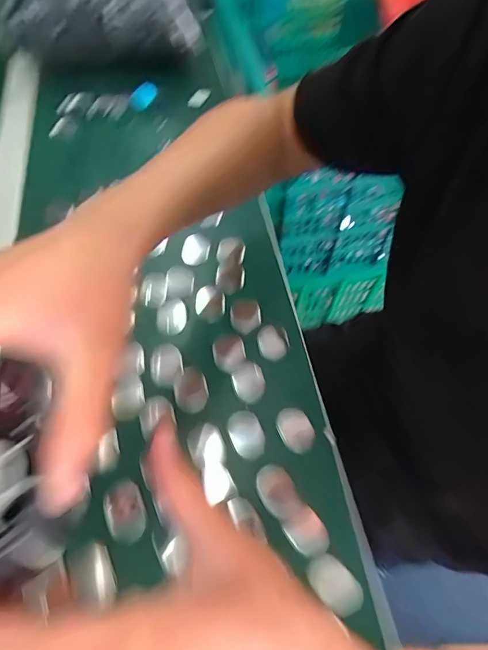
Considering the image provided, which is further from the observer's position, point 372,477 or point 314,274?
point 314,274

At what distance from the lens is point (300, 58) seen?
98.4 centimetres

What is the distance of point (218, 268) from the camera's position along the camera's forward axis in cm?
43.8

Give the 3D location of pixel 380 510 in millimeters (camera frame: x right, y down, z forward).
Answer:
(155, 212, 451)

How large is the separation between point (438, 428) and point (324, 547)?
244 mm

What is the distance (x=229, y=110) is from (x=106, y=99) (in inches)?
14.08

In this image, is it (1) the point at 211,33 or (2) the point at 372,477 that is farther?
(1) the point at 211,33

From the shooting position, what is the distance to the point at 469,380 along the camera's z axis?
0.484m

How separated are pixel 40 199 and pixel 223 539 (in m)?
0.456

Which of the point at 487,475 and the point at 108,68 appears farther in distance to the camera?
the point at 108,68

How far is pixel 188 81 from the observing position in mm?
627

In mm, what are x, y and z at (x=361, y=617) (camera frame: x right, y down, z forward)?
(85, 213, 287)

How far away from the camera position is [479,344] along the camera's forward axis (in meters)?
0.487

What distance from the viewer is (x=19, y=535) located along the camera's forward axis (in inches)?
5.57

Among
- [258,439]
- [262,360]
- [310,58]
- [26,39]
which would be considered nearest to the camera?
[258,439]

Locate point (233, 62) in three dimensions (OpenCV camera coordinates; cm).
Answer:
(-2.1, -53.7, 80.6)

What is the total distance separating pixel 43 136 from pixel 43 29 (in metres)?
0.148

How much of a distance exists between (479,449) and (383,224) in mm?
460

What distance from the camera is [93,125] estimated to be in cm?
56.3

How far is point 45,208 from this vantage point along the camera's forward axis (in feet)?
1.568

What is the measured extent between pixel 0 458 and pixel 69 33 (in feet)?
2.033

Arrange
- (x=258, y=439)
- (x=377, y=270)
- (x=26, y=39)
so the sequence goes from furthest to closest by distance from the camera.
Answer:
(x=377, y=270)
(x=26, y=39)
(x=258, y=439)

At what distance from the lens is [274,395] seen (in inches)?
14.68
